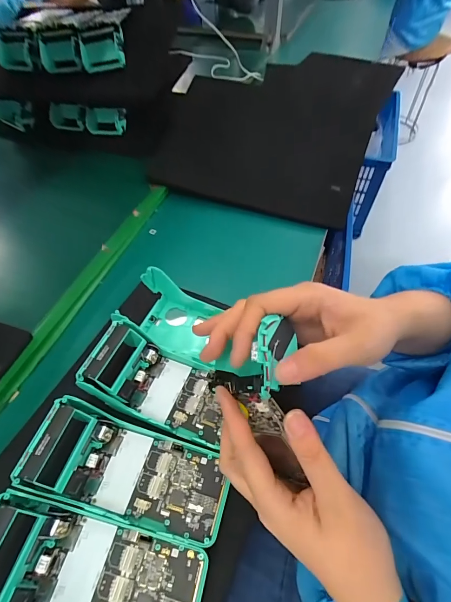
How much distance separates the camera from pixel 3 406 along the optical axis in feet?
1.11

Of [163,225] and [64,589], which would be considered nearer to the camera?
[64,589]

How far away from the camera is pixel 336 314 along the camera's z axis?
23.1cm

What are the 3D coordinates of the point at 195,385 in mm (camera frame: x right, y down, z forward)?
(-32, 91, 335)

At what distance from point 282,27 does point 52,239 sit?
38.39 inches

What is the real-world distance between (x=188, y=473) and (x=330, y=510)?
0.452 ft

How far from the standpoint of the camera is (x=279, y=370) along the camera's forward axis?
0.21 metres

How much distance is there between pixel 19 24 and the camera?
567 mm

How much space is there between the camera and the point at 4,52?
574 millimetres

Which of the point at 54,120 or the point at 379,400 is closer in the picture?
the point at 379,400

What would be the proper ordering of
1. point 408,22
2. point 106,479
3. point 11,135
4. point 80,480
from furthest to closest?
point 408,22
point 11,135
point 106,479
point 80,480

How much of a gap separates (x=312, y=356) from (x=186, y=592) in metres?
0.21

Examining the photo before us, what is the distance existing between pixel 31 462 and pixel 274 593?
1.020 ft

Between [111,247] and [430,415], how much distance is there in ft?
1.44

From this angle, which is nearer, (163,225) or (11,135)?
(163,225)

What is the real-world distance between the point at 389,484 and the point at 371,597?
0.239 ft

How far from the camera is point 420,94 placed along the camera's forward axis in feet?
6.77

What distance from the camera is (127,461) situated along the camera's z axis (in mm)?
290

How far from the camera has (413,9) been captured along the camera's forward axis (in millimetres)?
1652

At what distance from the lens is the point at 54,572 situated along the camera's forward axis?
0.24 meters

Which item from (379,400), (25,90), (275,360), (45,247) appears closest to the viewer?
(275,360)

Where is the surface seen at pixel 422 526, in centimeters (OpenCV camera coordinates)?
(12.9, 14.8, 19.9)

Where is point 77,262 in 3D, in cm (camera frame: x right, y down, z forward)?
(-55.8, -14.0, 121.6)
